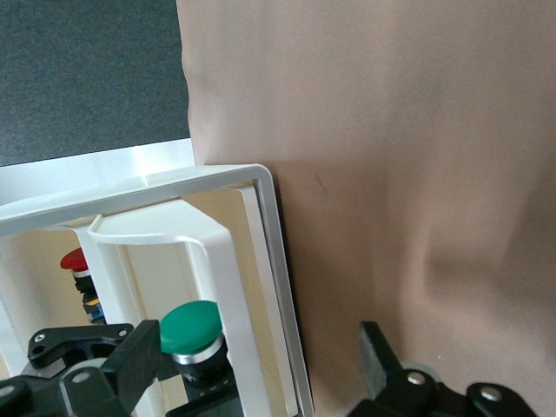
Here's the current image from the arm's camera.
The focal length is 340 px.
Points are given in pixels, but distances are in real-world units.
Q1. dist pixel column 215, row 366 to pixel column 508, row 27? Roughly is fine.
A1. 19 cm

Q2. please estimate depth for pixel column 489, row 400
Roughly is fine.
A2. 9 cm

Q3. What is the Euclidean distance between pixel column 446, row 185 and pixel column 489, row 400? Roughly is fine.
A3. 7 cm

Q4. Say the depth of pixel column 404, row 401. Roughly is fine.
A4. 9 cm

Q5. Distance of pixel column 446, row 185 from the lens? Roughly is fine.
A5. 13 cm

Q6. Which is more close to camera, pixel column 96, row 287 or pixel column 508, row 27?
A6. pixel column 508, row 27

